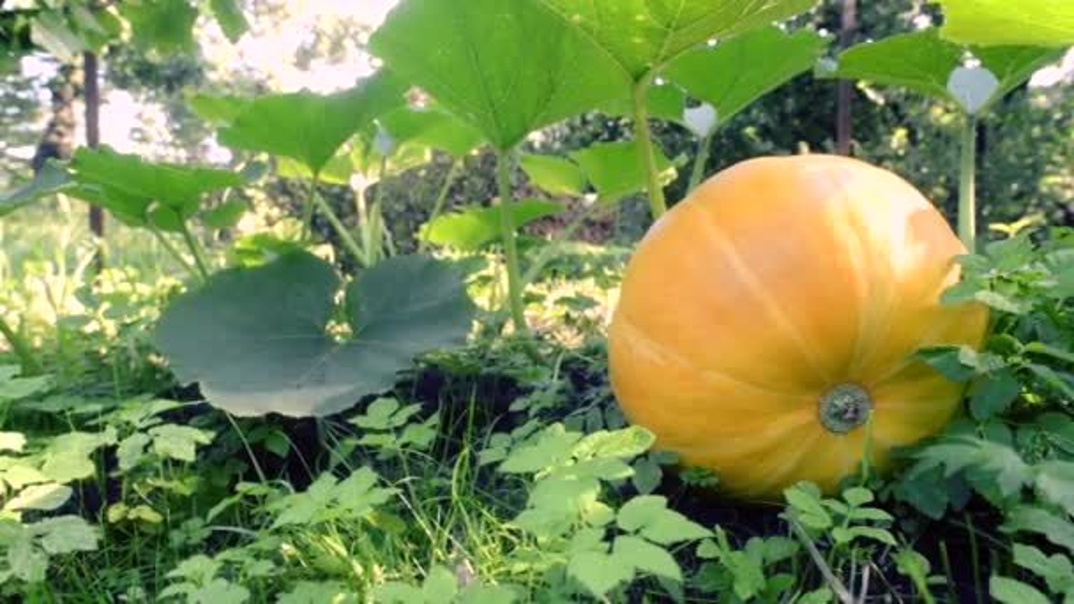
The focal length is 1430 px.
Input: Is the camera closer to the broad heart-shaped leaf at x=292, y=338 than to the pumpkin at x=790, y=322? Reply YES or NO.
Output: NO
Input: For this image, determine the depth of the spot at x=456, y=71. I need it in metres. Use a full sentence.
Output: From the viewpoint of this photo, the spot at x=456, y=71 is 1.48 m away.
Input: Which one is more distant from the lens: the spot at x=295, y=122 or the spot at x=852, y=216? Use a full sentence.
Output: As for the spot at x=295, y=122 and the spot at x=852, y=216, the farther away is the spot at x=295, y=122.
Input: How far are the pumpkin at x=790, y=322 and the broad heart-shaped leaf at x=292, y=338 from each other, in metres? Use a full sentence.
Output: The pumpkin at x=790, y=322 and the broad heart-shaped leaf at x=292, y=338 are 0.56 m apart.
Input: Depth reading at the vine stem at x=511, y=244, in metres? Use a full sentence.
Output: The distance between the lens and the vine stem at x=511, y=244 is 1.65 m.
Input: distance from the vine stem at x=511, y=244 to the spot at x=852, y=216, in metres? Use a full sentence.
Output: The direct distance between the vine stem at x=511, y=244 and the spot at x=852, y=216 works out to 0.49 m.
